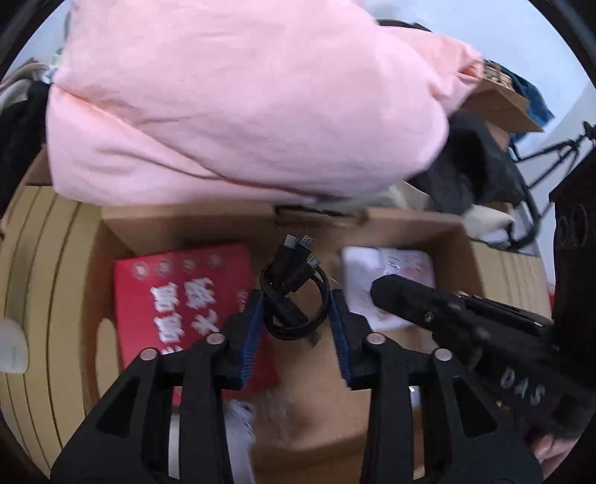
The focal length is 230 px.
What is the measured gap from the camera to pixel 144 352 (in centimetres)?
6.3

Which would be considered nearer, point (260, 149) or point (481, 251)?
point (260, 149)

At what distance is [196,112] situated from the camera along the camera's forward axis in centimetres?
9.8

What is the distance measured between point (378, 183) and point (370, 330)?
0.398 feet

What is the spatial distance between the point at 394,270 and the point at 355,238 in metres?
0.05

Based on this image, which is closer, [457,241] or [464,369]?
[464,369]

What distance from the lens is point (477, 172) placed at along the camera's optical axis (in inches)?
8.90

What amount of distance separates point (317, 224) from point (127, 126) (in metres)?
0.14

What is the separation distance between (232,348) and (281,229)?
9.3cm

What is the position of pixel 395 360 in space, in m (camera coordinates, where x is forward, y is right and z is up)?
(0.064, 0.034, -0.042)

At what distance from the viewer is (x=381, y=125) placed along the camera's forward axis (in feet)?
0.40

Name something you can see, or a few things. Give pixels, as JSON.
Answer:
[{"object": "slatted table", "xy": [41, 261]}]

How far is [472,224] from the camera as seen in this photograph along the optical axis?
28.7 centimetres

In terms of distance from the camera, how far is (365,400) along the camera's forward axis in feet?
0.51

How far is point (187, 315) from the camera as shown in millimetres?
130

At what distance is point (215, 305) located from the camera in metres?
0.14

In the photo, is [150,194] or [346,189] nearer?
[150,194]

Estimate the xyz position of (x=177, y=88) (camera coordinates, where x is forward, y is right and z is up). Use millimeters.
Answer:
(86, -60, 75)
